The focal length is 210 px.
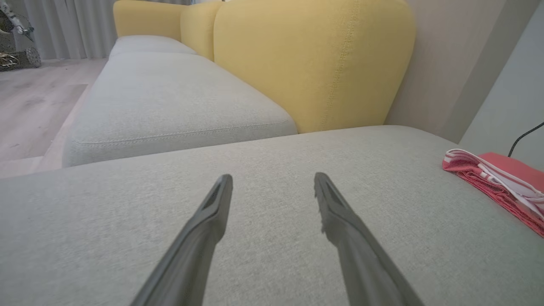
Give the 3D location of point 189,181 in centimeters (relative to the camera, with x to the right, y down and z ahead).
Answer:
(-9.9, 2.4, 25.0)

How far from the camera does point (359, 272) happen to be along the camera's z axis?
2.38 inches

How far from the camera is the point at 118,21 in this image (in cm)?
203.2

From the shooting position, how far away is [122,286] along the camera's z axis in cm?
14.4

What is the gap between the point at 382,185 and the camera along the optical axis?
0.917 feet

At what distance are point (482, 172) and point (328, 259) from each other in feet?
1.028

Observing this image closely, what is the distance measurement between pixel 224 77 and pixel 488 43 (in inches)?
31.65

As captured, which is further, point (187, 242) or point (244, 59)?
point (244, 59)

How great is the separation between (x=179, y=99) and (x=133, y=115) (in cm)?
12.4

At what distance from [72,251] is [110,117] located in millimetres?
374

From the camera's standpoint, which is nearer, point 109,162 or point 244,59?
point 109,162

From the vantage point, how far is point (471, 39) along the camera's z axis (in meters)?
0.504

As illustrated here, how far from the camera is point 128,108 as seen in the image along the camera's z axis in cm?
47.0

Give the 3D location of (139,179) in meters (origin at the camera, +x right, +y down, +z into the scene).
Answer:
(-0.160, 0.022, 0.249)

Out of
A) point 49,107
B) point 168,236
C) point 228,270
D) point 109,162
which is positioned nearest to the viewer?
point 228,270

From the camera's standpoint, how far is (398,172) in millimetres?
314

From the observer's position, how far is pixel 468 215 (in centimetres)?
25.4

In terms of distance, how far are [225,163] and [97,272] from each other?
7.01 inches

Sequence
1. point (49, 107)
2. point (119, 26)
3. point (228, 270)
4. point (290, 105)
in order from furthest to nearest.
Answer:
point (119, 26) > point (49, 107) > point (290, 105) > point (228, 270)

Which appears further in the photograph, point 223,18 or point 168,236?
point 223,18

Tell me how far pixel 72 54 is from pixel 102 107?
321.3 cm

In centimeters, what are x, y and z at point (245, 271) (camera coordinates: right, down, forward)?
(-2.1, 8.6, 16.2)

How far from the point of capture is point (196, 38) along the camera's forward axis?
1.587 m
